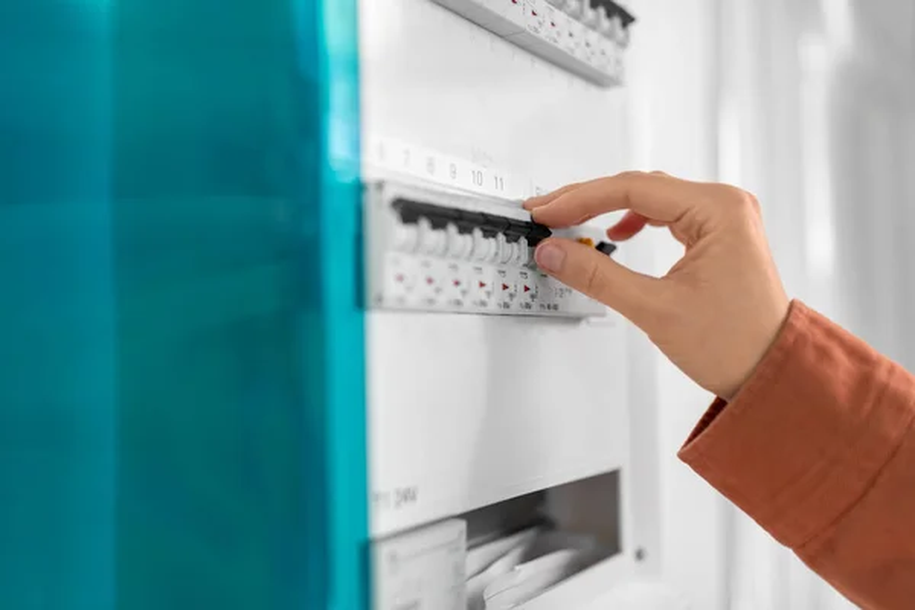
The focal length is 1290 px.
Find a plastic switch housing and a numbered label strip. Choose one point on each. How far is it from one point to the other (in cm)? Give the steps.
Plastic switch housing: pixel (462, 255), depth ≈ 55.6 cm
Numbered label strip: pixel (444, 171), depth ≈ 57.5 cm
Offset across the image ≈ 3.9 cm
Depth offset = 57.5 - 55.6 = 1.9 cm
Straight-line distance = sqrt(offset across the image^2 + depth offset^2) = sqrt(3.9^2 + 1.9^2) = 4.3 cm
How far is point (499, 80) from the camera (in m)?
0.615
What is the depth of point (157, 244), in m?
0.555
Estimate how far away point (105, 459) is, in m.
0.564
